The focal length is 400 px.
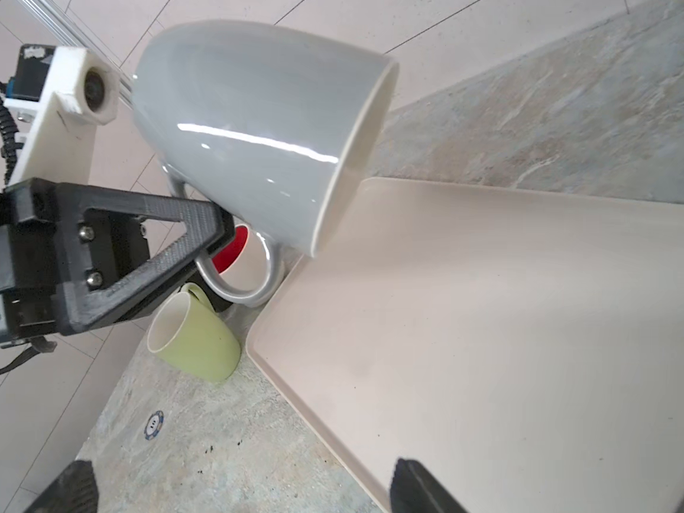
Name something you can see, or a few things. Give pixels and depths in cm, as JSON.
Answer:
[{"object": "pale green mug", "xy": [194, 344], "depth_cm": 45.0}]

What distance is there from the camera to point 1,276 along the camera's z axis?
0.451ft

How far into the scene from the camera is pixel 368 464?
33.8cm

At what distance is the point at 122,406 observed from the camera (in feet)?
2.030

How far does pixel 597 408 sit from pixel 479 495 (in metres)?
0.087

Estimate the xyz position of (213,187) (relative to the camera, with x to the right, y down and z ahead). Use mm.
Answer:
(-52, -26, 152)

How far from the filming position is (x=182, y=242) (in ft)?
0.550

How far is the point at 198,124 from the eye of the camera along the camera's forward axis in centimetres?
14.1

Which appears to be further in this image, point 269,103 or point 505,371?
point 505,371

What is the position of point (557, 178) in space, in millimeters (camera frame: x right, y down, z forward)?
(177, -64, 407)

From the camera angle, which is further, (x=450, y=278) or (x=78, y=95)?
(x=450, y=278)

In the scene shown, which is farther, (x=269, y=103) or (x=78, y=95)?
(x=78, y=95)

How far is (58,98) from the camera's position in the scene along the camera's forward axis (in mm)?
174

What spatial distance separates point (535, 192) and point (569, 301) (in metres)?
0.111

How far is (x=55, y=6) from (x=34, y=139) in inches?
30.03

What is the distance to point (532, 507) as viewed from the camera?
27.3 cm

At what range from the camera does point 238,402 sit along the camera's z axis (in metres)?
0.464

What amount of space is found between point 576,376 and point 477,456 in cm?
8.0
